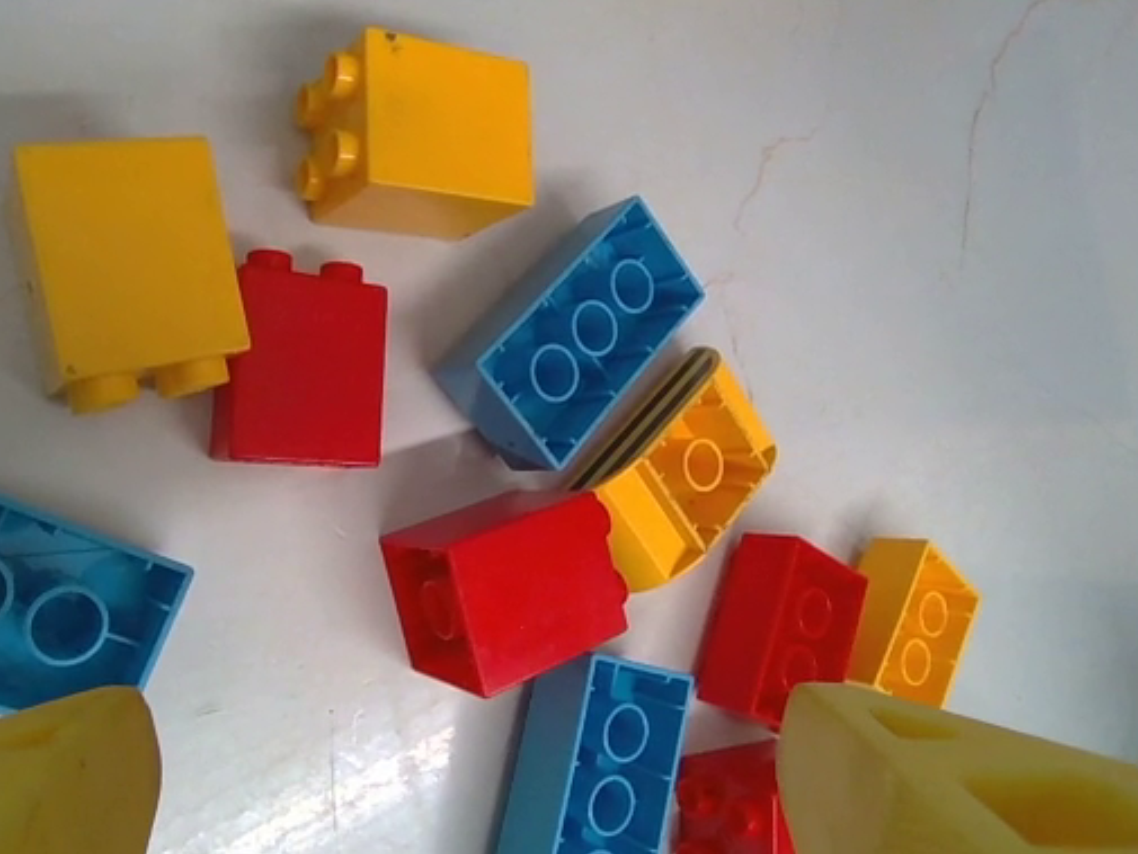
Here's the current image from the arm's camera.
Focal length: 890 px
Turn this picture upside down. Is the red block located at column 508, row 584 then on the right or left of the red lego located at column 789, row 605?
right

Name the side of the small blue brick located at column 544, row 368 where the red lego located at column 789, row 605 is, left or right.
right

